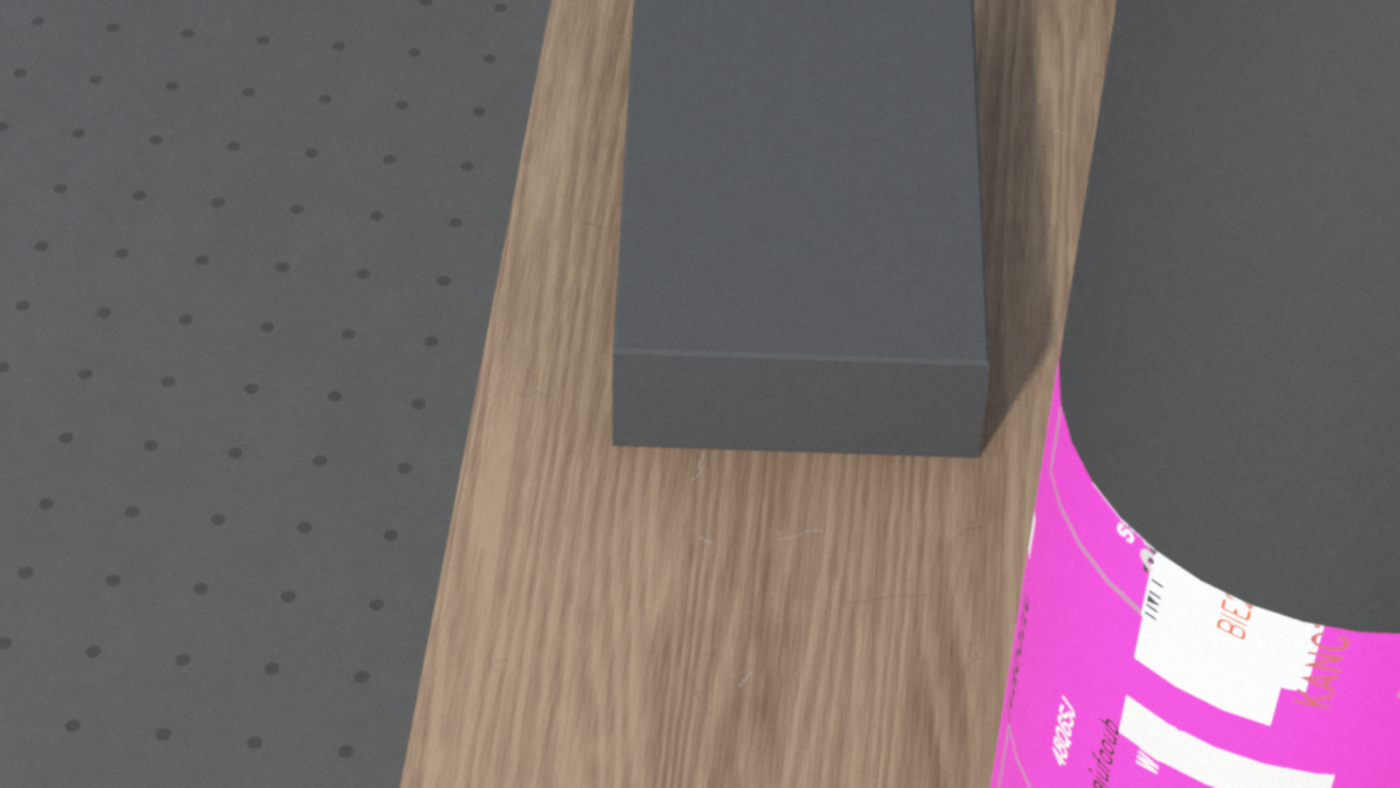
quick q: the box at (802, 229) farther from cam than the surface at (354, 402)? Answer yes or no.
no
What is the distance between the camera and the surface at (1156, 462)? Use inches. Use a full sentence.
The range from the camera to the surface at (1156, 462) is 17.3 inches.
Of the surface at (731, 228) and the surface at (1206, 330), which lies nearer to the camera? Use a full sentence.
Measured from the camera, the closer of the surface at (731, 228) and the surface at (1206, 330) is the surface at (1206, 330).
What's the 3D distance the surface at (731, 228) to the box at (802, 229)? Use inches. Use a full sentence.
The vector from the surface at (731, 228) to the box at (802, 229) has a length of 0.6 inches.
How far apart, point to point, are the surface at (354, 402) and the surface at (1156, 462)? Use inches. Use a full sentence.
The distance separating the surface at (354, 402) and the surface at (1156, 462) is roughly 54.9 inches.
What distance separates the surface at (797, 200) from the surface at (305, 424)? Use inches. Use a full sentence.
The straight-line distance between the surface at (797, 200) and the surface at (305, 424) is 45.5 inches.
